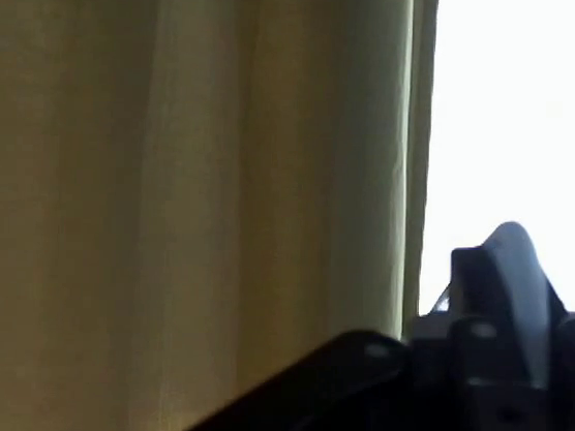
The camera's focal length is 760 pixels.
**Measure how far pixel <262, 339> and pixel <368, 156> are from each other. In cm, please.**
27.9 centimeters

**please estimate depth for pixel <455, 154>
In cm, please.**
108.3 centimeters

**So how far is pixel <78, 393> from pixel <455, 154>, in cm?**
59.9 centimeters

